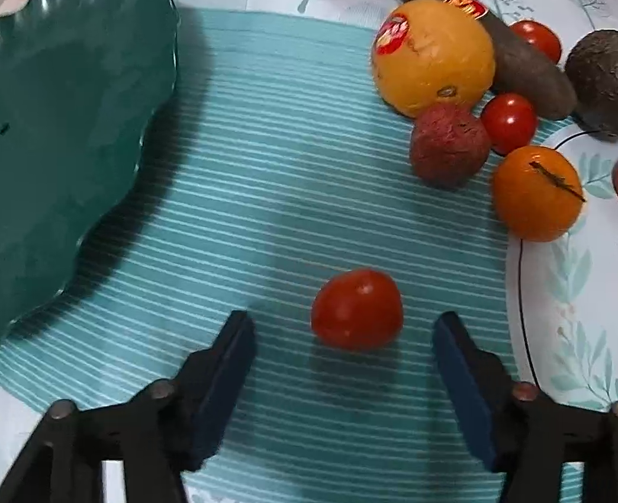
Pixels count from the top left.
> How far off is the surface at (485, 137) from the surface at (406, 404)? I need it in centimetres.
About 10.5 cm.
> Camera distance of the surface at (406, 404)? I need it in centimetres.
About 12.1 cm.
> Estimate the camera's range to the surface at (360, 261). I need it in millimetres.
About 136 mm.
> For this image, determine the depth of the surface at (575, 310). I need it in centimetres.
About 12.9 cm.
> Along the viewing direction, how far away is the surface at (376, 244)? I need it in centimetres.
About 13.7 cm.
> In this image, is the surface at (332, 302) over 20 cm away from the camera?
No.
